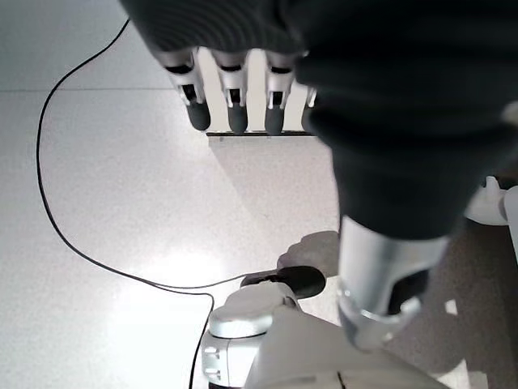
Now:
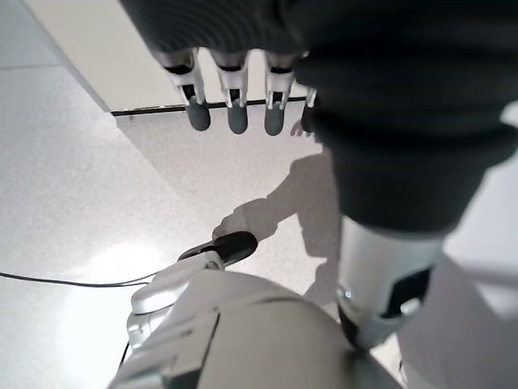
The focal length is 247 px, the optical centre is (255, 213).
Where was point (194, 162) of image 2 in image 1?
[272, 186]
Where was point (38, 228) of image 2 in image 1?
[130, 226]
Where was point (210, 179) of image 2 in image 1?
[284, 205]
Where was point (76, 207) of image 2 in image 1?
[163, 213]
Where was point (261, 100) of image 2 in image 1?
hidden
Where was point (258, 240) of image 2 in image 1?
[326, 279]
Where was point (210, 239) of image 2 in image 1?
[275, 267]
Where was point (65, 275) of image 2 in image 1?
[144, 273]
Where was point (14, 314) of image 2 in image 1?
[96, 298]
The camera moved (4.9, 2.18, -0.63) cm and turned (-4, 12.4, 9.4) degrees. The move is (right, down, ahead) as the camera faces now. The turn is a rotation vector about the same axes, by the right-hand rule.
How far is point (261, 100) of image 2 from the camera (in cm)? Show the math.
In image 1: hidden, so can't triangulate
Depth by eye ≈ 71.2 cm
